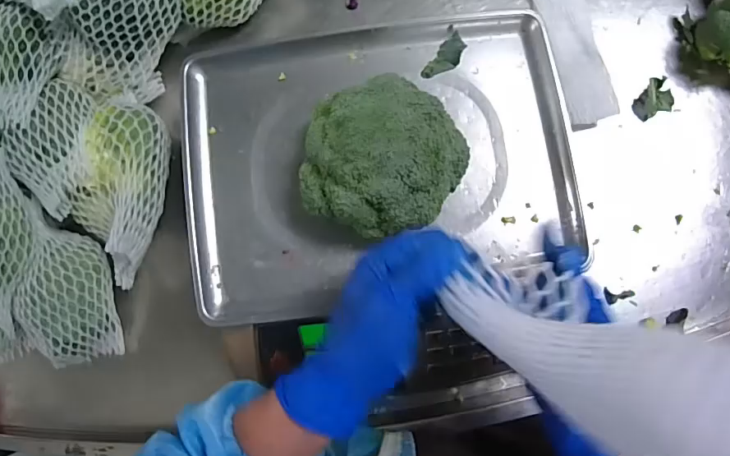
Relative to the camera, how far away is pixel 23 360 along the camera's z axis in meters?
0.529

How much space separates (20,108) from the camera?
402 millimetres

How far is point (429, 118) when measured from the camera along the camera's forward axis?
1.118 ft

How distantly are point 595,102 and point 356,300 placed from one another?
377mm

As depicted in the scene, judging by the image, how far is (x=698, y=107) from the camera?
51.3 cm

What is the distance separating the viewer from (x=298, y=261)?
0.422 m

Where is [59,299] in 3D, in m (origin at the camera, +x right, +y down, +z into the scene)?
(-0.309, 0.079, 0.441)

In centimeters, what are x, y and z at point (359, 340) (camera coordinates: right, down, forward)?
(-0.3, 6.4, 28.5)

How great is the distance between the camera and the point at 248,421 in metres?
0.312

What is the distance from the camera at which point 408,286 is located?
0.907 feet

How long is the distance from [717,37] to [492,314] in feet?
1.553

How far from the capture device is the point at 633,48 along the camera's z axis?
528 millimetres

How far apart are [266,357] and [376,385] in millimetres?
199

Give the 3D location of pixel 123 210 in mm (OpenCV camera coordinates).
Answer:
(-223, -12, 427)

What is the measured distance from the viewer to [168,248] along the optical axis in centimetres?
56.8
